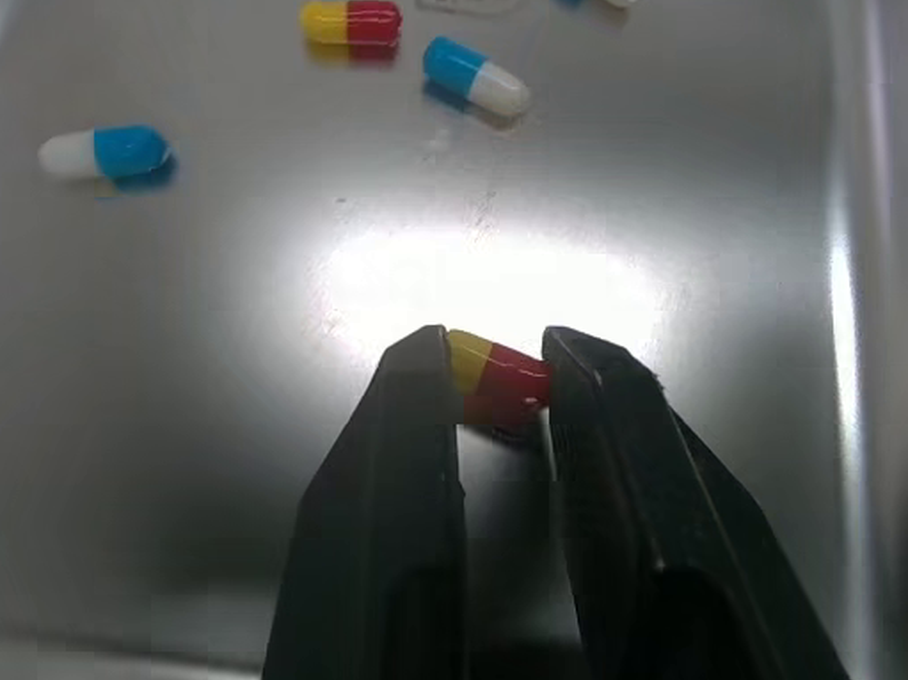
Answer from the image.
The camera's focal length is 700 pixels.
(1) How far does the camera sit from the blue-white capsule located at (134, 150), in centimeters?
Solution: around 11.1 centimeters
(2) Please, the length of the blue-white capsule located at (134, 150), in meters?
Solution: around 0.020 meters
